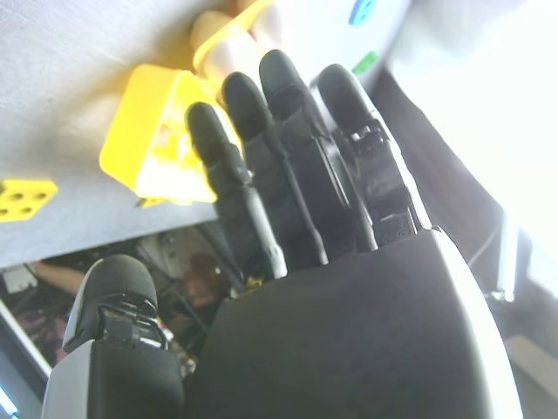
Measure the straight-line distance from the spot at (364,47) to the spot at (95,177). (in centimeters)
37.7 centimetres

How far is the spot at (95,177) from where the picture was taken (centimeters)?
25.3 centimetres

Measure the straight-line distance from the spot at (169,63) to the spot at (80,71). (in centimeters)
5.8 centimetres

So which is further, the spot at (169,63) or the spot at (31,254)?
The spot at (31,254)

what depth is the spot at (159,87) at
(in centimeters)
17.5 centimetres

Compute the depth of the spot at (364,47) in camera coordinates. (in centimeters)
40.6 centimetres

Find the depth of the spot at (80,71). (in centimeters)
16.2 centimetres

